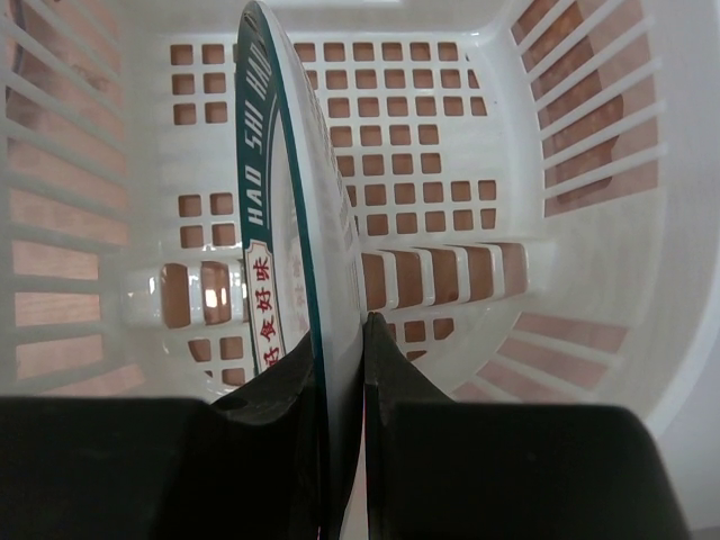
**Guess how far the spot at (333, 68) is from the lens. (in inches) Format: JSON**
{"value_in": 12.8}

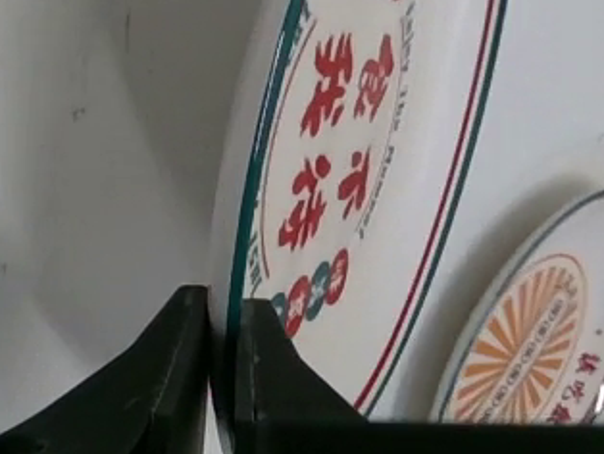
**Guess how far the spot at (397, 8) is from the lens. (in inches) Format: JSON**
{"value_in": 8.3}

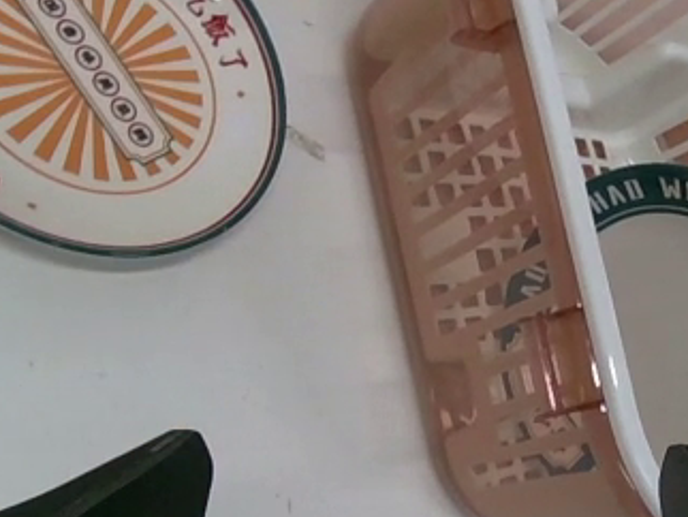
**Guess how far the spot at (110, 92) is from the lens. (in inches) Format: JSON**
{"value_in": 17.3}

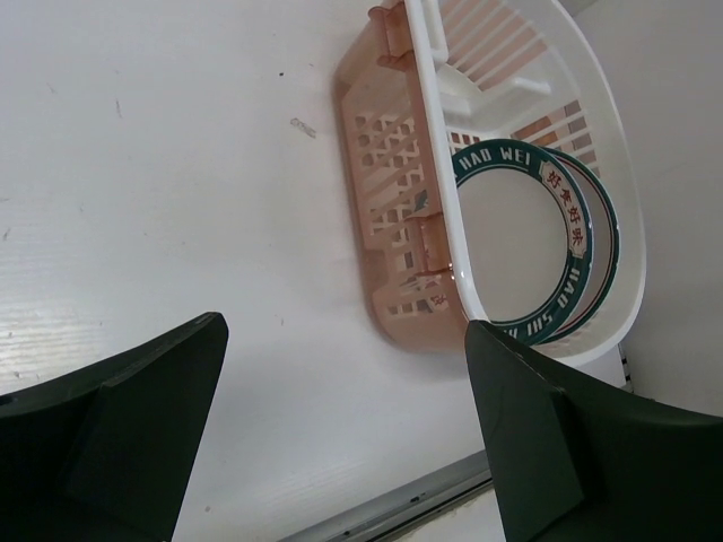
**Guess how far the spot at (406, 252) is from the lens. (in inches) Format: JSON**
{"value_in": 15.0}

